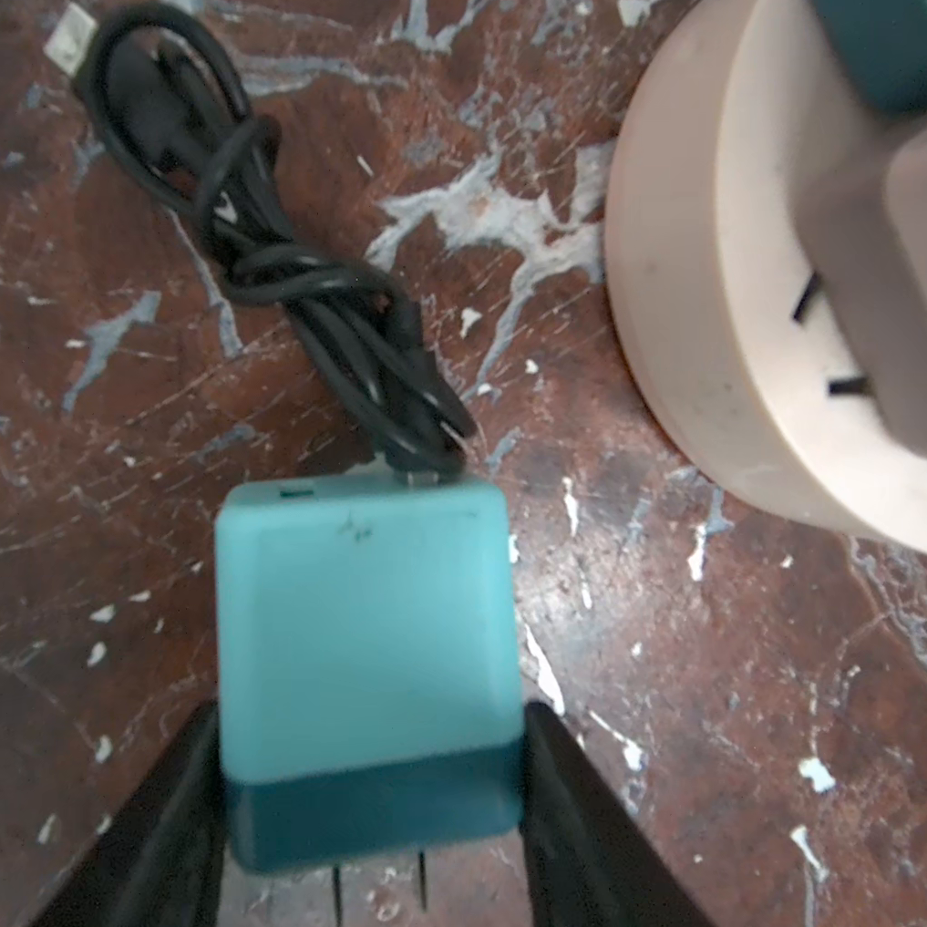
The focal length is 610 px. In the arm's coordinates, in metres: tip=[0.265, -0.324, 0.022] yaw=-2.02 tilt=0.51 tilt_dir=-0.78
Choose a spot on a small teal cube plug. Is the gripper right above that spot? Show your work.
Small teal cube plug: at (359, 624)
Where the gripper would land: (373, 737)
Offset right in the image ≈ -0.004 m
Offset up in the image ≈ 0.022 m
Image right, in the arm's axes = (cos(yaw), sin(yaw)) = (cos(-2.02), sin(-2.02)) = (-0.434, -0.901)
Image up, in the arm's axes = (-sin(yaw), cos(yaw)) = (0.901, -0.434)
Move = offset right × image right + offset up × image up = -0.004 × (-0.434, -0.901) + 0.022 × (0.901, -0.434) = (0.022, -0.006) m
Target = tip + move = (0.265, -0.324) + (0.022, -0.006) = (0.287, -0.330) m
Length of the move = √(0.022² + (-0.006)²) = 0.023 m
Lined up (within 0.02 m)? 0.023 ≥ 0.02, so no
